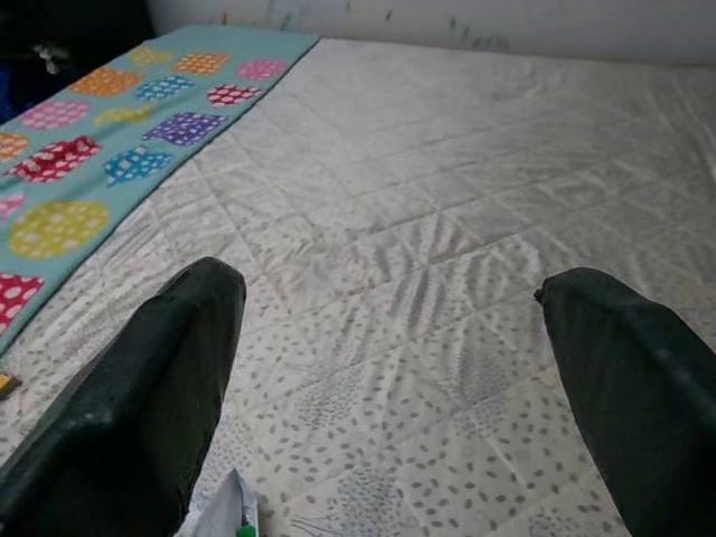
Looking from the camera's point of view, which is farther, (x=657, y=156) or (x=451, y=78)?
(x=451, y=78)

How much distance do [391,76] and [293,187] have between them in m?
0.518

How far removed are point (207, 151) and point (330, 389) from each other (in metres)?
0.569

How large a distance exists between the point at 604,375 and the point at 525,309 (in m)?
0.496

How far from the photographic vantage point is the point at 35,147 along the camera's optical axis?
86.2cm

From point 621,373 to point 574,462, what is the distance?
0.403 m

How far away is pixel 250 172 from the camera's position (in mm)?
793

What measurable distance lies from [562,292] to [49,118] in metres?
1.144

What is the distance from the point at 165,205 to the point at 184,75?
543 millimetres

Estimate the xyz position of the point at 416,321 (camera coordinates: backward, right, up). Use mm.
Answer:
(-534, 68, -65)

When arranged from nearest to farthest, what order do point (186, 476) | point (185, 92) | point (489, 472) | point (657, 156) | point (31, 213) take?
1. point (186, 476)
2. point (489, 472)
3. point (31, 213)
4. point (657, 156)
5. point (185, 92)

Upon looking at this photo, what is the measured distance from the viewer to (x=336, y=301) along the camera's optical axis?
56.1cm

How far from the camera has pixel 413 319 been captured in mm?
537

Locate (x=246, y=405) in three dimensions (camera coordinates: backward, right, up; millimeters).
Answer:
(-459, -113, -141)

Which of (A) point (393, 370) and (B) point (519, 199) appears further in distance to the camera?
(B) point (519, 199)

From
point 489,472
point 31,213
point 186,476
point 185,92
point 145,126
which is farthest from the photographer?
point 185,92

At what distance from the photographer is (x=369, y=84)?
1.067 meters

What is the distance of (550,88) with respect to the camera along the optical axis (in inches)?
40.84

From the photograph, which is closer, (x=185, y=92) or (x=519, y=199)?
(x=519, y=199)

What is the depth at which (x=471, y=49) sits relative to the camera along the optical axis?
126.3 centimetres

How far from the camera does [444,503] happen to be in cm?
38.6

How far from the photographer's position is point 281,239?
653 millimetres

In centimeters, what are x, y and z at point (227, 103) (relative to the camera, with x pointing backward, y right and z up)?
(-99.5, -28.8, 35.6)
